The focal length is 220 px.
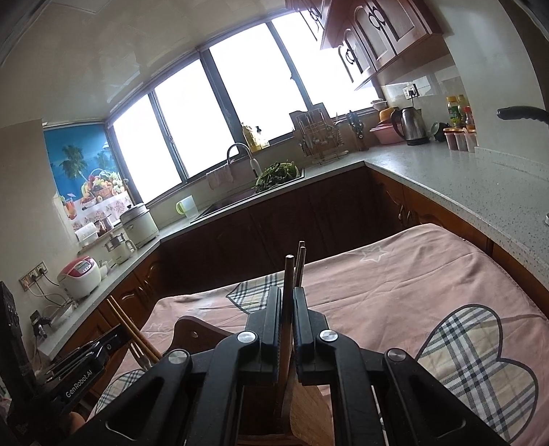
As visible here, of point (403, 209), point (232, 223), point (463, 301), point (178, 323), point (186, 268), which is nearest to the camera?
point (178, 323)

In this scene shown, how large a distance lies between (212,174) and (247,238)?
77.0cm

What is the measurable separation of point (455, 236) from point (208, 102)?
83.34 inches

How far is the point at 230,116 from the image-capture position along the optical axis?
1833 mm

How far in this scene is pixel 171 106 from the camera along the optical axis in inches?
73.15

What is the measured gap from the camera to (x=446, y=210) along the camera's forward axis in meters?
0.424

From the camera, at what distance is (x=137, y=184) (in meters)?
2.170

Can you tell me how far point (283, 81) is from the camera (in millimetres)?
1684

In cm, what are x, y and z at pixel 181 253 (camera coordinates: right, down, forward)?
(-65.7, 21.0, 147.7)

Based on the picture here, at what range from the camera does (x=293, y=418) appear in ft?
0.313

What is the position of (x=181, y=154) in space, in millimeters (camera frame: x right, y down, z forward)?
(-934, -693, 2026)

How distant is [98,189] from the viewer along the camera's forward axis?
1684 mm

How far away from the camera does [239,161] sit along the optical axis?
5.731 ft

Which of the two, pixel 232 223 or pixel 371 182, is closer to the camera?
pixel 371 182

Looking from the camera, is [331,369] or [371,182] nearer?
[331,369]

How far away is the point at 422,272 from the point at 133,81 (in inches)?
101.48

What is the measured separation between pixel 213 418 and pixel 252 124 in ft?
6.684

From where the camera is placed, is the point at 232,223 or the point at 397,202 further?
the point at 232,223

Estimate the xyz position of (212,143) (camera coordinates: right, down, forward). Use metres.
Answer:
(-0.587, -0.752, 1.957)

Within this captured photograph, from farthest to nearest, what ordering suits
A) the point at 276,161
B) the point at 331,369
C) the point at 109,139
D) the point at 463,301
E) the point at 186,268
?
the point at 109,139
the point at 276,161
the point at 186,268
the point at 463,301
the point at 331,369

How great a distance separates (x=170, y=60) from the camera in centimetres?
157.0

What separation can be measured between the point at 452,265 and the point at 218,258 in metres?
1.357

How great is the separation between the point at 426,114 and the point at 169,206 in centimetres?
224.7
